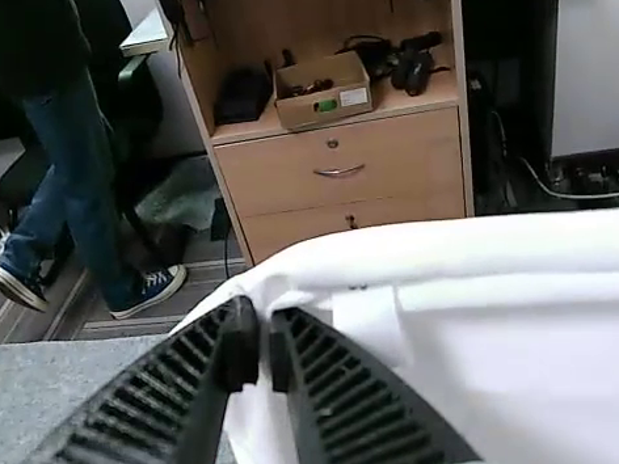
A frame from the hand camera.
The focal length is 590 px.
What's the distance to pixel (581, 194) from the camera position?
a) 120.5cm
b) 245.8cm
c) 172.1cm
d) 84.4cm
c) 172.1cm
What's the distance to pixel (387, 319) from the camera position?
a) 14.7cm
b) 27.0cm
a) 14.7cm
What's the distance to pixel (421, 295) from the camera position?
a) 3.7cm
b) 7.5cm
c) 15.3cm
c) 15.3cm
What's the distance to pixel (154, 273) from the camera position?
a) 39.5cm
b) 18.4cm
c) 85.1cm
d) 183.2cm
d) 183.2cm
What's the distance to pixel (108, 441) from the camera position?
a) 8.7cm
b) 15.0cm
a) 8.7cm
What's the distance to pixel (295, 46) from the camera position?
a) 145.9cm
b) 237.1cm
a) 145.9cm
